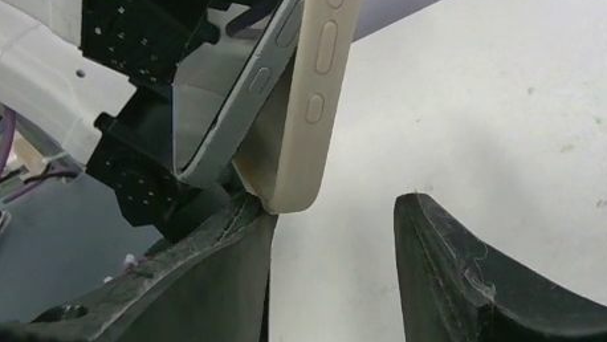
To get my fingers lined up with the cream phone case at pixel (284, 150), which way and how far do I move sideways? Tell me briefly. Looks like 0.9 cm left.
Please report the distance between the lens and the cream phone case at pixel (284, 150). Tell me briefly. Somewhere near 11.7 cm.
